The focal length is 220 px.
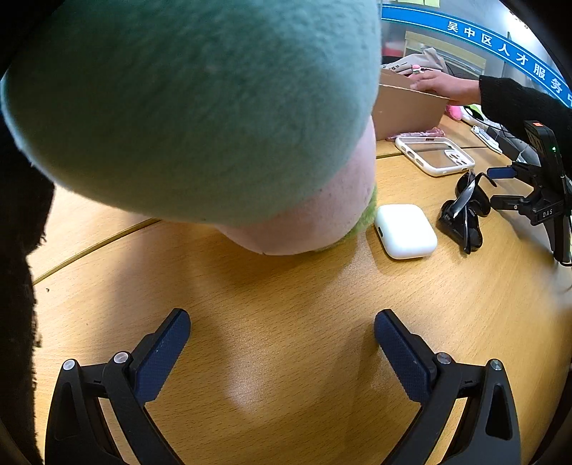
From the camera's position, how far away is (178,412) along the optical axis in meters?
0.087

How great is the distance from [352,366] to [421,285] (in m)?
0.077

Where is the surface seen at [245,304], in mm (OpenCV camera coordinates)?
(-22, 34, 129)

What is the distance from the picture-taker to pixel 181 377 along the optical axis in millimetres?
100

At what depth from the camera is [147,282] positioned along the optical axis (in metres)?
0.135

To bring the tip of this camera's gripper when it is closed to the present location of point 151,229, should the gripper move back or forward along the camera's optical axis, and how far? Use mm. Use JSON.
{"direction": "forward", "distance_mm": 32}

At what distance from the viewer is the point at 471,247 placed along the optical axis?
14.2cm

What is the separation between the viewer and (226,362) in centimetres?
10.7

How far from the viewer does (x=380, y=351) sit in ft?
0.358

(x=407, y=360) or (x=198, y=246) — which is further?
(x=198, y=246)

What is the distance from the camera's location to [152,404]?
0.087m

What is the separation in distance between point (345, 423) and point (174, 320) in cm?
10.4

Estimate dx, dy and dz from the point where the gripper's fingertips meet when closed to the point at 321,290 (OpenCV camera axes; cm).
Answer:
(2.5, -0.8, 0.3)

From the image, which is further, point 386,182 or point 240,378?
point 386,182

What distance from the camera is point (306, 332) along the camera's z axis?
0.388 feet

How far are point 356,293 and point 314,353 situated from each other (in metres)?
0.046

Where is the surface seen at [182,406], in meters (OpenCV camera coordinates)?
(-0.056, 0.089, 0.089)

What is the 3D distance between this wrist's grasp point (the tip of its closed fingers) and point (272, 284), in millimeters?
14

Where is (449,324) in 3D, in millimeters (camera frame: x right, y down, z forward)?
(116, 54, 113)

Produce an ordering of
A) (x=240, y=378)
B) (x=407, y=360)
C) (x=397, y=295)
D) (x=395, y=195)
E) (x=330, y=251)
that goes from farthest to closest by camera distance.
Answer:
(x=395, y=195), (x=330, y=251), (x=397, y=295), (x=240, y=378), (x=407, y=360)

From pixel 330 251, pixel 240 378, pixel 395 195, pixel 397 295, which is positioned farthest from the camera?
pixel 395 195

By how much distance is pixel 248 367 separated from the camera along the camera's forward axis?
0.106m

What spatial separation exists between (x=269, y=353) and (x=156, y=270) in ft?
0.322

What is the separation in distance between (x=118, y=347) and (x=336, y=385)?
0.455 ft

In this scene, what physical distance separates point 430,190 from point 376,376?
0.200 m

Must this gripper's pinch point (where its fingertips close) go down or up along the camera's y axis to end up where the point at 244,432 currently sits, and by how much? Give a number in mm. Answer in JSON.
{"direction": "down", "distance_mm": 62}
